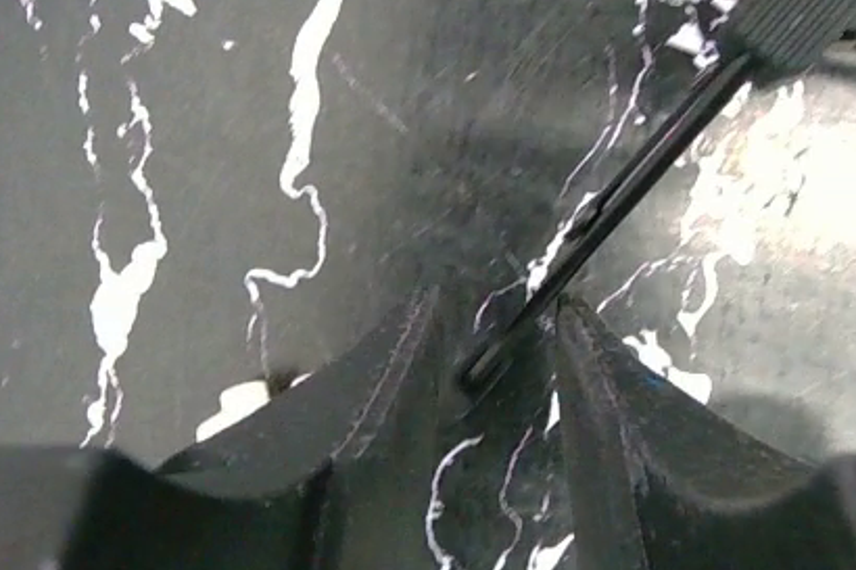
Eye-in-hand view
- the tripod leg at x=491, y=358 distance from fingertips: 0.029 m
